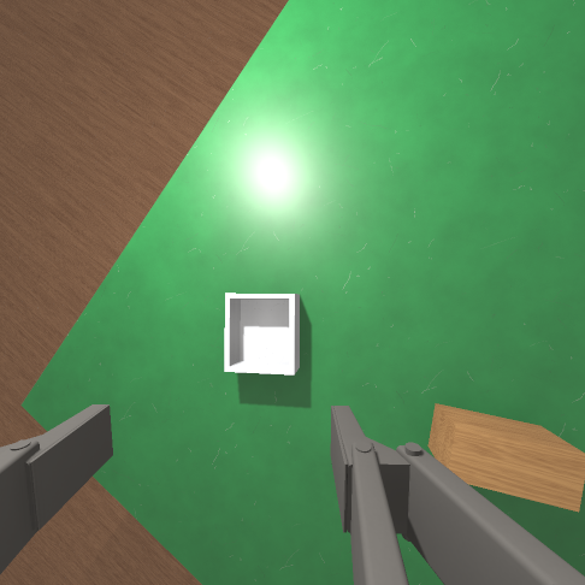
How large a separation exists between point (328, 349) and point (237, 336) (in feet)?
0.39

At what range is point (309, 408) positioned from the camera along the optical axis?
369mm

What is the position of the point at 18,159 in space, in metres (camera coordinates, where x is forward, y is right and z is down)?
(1.528, -1.411, -0.680)

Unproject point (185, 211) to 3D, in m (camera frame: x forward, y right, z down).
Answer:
(0.410, -0.149, -0.112)

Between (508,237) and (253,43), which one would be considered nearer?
(508,237)

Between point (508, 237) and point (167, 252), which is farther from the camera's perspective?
point (167, 252)

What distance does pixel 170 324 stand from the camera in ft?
1.34

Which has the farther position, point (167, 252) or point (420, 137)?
point (167, 252)

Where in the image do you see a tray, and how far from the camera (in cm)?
(263, 334), 38.1 cm

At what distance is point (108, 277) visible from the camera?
428mm

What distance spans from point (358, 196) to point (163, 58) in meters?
1.58

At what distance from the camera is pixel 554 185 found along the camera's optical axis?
1.084 ft

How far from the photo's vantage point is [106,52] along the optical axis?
4.784 feet

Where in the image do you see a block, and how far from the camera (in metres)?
(508, 456), 0.269 metres

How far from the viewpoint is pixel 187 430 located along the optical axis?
397mm

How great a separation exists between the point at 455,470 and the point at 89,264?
5.427 ft

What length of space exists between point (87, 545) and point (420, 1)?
2.18m

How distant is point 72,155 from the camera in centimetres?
147.1

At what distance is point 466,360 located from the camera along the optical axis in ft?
1.11
